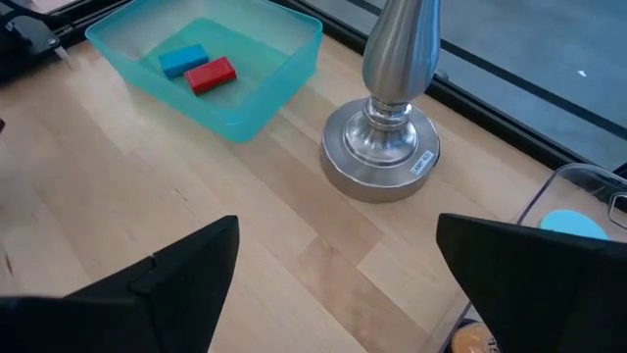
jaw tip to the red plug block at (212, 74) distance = 38 cm
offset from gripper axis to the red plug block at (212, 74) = left: 15 cm / up: 3 cm
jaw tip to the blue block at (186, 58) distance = 42 cm
